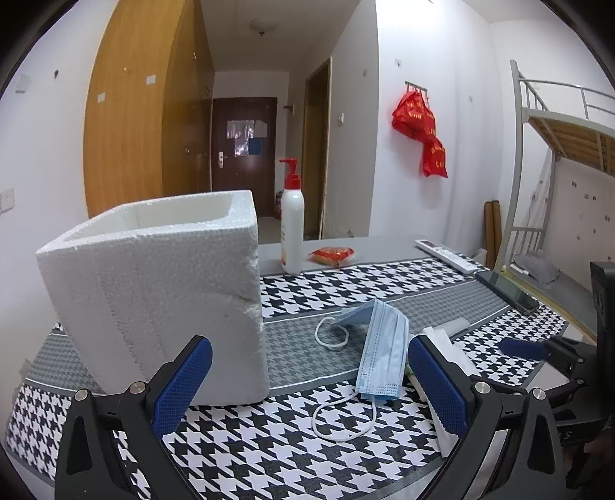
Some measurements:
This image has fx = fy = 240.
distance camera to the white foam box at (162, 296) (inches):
4.8
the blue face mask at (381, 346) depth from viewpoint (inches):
8.2
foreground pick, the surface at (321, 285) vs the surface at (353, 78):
surface at (321, 285)
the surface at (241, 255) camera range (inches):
5.0
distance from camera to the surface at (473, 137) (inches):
56.0
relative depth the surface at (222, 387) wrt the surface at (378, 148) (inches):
-43.8
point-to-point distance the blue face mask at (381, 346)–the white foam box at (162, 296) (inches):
7.4
